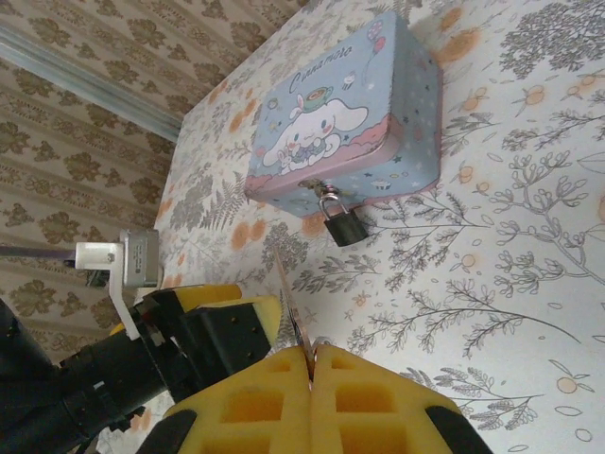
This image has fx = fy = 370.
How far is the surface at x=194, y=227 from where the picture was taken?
623 mm.
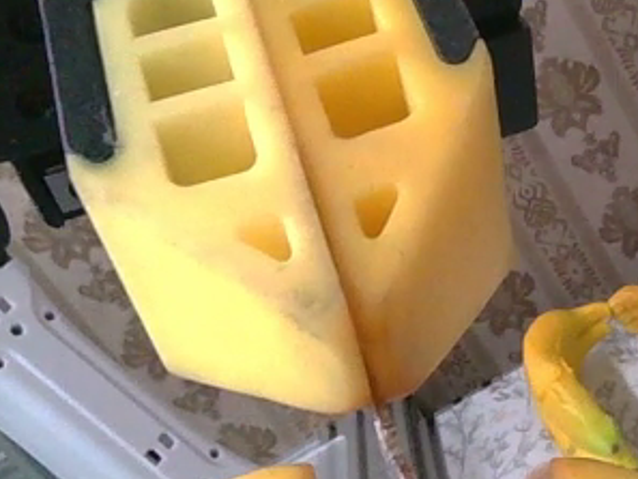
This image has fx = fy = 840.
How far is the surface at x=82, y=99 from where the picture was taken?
102 mm.
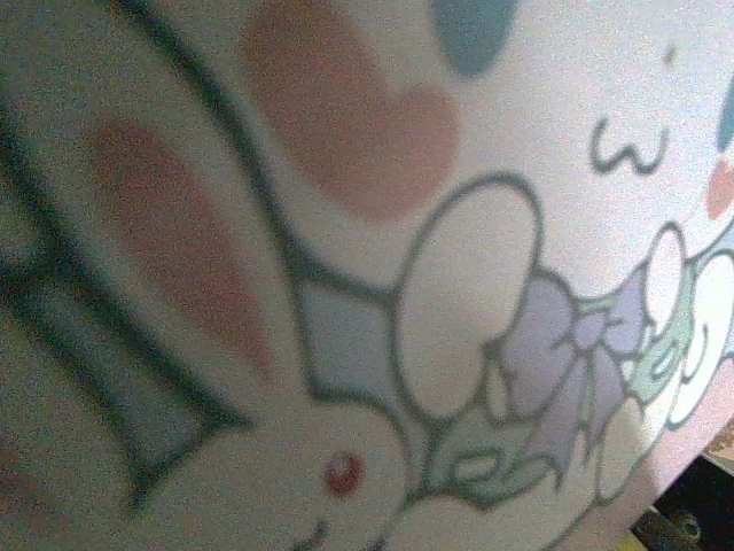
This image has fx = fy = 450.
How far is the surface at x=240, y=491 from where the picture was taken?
40 mm.
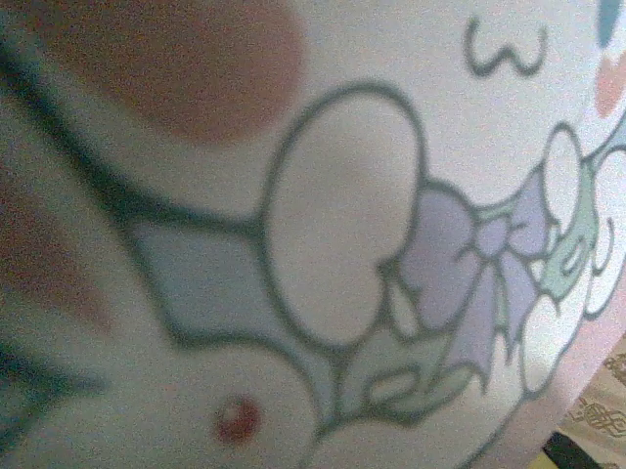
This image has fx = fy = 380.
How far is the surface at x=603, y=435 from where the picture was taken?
479 mm.
